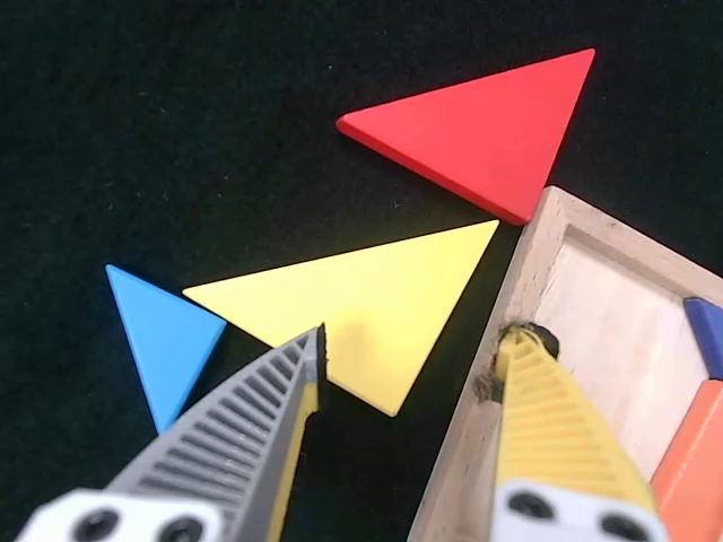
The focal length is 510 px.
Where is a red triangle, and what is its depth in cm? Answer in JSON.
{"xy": [480, 131], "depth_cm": 15.9}
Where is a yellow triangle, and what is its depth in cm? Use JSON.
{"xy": [362, 309], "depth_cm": 14.5}
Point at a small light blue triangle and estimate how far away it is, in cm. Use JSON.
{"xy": [166, 339], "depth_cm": 13.3}
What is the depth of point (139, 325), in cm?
13.2
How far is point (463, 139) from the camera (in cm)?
15.7
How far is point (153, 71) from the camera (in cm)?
14.8
